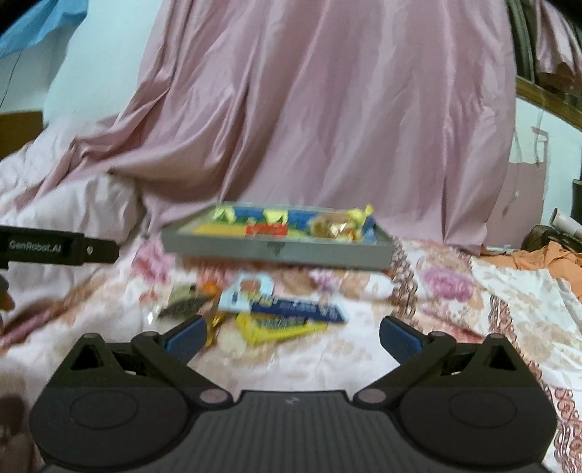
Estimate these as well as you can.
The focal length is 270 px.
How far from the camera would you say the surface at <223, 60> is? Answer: 55.1 centimeters.
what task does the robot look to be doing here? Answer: It looks like a pick-and-place job, moving small packets between the cloth and the shallow grey box.
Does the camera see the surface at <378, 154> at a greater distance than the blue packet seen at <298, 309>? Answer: Yes.
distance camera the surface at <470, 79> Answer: 50.9 centimeters.
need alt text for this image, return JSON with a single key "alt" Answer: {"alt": "Wrist camera view of a black gripper over a patterned floral cloth, with small colourful packets lying in front of a shallow grey box and a pink drape behind."}
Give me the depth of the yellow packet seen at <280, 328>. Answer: 31.9 centimeters.
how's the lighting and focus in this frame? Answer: It's brightly lit, with some pale areas close to washed out, and the focus is clear enough to make out the main objects.
